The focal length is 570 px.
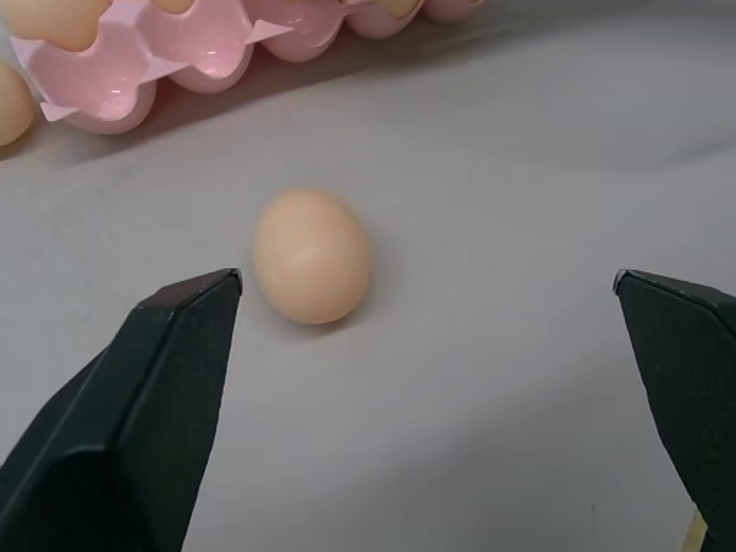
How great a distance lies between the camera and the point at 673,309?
8.5 cm

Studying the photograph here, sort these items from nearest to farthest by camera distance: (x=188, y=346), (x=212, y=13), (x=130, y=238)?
(x=188, y=346) → (x=130, y=238) → (x=212, y=13)

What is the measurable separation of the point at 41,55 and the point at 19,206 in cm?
6.4

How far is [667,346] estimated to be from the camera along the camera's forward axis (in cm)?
8.7

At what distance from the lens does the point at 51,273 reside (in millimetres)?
206

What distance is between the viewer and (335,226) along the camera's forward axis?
182mm

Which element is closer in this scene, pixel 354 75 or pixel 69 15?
pixel 69 15

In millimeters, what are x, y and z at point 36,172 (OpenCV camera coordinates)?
(-137, -43, 234)

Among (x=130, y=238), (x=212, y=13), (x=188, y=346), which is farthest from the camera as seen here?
(x=212, y=13)

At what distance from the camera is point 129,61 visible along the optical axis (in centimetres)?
24.2

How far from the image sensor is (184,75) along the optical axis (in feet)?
0.763

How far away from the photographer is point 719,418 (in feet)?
0.240

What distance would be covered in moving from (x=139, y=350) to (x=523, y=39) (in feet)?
0.936

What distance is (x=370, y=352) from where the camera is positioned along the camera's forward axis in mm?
191

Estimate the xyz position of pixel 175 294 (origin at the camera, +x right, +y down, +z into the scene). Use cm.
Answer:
(-2.8, 0.3, 8.2)

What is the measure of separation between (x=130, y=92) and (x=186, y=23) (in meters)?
0.043

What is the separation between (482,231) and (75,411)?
18.0 cm

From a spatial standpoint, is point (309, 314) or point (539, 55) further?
point (539, 55)

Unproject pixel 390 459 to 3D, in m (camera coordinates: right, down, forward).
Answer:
(0.007, 0.054, 0.169)

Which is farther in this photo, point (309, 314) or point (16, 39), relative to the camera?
point (16, 39)

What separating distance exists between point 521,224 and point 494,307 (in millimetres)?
43

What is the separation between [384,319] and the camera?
19.8 cm

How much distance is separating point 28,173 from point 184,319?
0.662 feet
